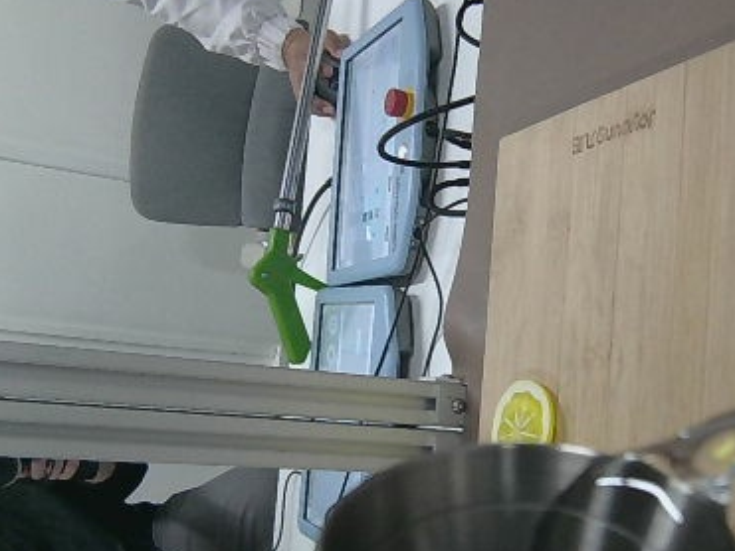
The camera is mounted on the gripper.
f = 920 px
In the actual world, the spot at <728, 357> is how far from the spot at <286, 213>? Give it in centimetres. Just the number.
80.3
Looking at this photo, what's the depth of the spot at <728, 357>? Give it in centimetres. Just the number.
38.7
Give me the depth of the spot at <286, 213>. Give it in centimetres. Just the number.
114.1
In this photo, does the spot at <373, 191> lie less than 60 cm from the point the shot was taken from?
No.
How long would a straight line from the spot at <16, 236> to the spot at <434, 165> be? Give it in centimetres. Just the number.
187.2
Figure out whether the spot at <373, 14> or the spot at <16, 236> is nearer the camera.
spot at <373, 14>
